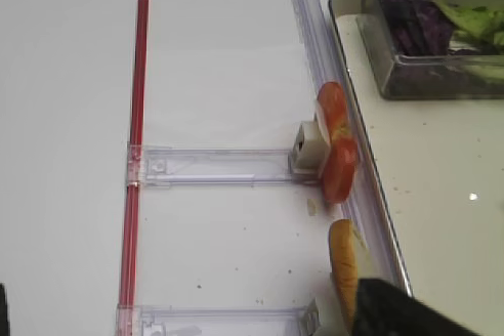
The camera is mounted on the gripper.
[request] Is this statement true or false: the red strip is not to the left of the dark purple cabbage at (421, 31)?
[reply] false
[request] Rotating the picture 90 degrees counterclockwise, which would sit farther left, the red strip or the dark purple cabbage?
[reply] the dark purple cabbage
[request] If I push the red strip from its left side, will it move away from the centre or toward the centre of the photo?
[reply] toward the centre
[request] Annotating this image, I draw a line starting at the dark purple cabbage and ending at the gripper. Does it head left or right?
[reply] left
